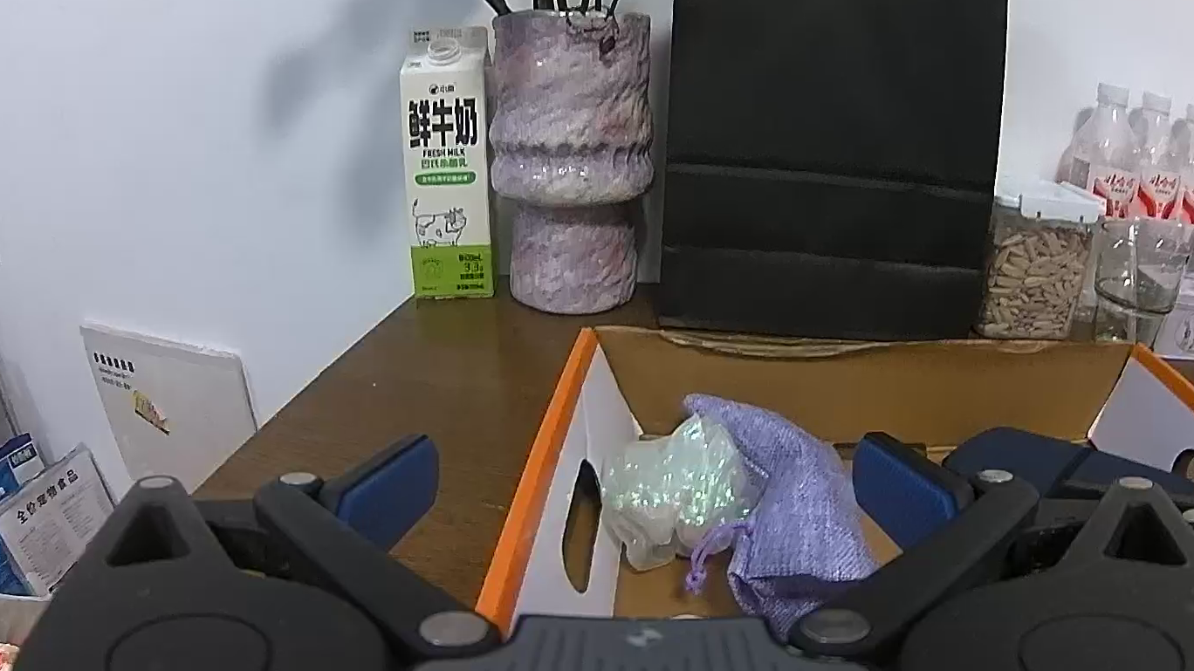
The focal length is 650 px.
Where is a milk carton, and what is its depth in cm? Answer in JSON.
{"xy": [444, 174], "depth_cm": 52.9}
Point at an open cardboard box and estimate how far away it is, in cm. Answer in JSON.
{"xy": [861, 374], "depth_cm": 33.5}
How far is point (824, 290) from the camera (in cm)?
49.5
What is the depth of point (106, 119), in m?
0.679
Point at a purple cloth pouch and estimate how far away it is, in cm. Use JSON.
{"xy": [792, 505], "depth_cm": 23.1}
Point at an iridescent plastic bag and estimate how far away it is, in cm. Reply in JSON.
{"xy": [678, 492], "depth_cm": 24.8}
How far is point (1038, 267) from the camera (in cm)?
46.9
